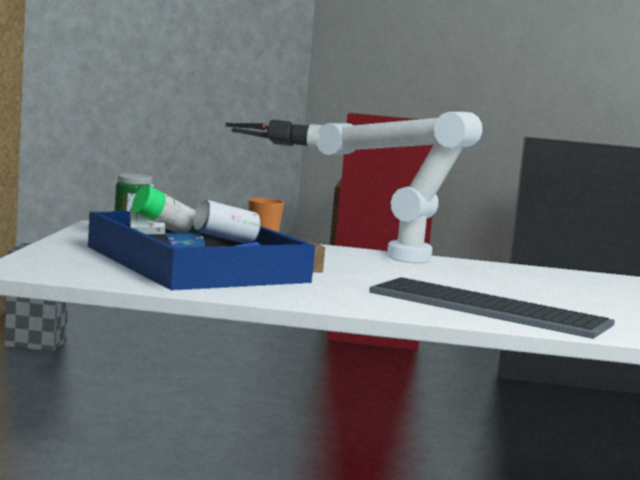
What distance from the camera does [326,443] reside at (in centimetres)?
323.3

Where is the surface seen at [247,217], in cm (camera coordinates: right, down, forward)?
(-14.5, -4.5, 216.5)

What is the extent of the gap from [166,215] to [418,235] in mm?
578

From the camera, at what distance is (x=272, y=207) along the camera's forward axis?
7.668ft

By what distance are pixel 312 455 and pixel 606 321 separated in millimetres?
1401

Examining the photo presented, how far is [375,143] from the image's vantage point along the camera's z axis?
249.9 centimetres

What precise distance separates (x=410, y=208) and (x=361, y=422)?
1.26 meters

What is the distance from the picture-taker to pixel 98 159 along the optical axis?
5226 millimetres

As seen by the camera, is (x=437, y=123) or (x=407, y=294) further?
(x=437, y=123)

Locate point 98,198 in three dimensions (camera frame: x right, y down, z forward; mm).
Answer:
(-1079, -202, 5265)

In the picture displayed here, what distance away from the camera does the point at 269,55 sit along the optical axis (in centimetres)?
571.2

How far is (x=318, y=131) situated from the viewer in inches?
102.79

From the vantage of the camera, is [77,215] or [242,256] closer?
[242,256]

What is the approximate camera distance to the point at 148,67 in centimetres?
529.6

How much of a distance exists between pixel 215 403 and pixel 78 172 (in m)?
2.05

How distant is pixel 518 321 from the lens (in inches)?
74.88

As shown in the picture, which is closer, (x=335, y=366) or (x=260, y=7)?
(x=335, y=366)

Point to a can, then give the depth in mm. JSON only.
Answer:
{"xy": [227, 222], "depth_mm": 2137}
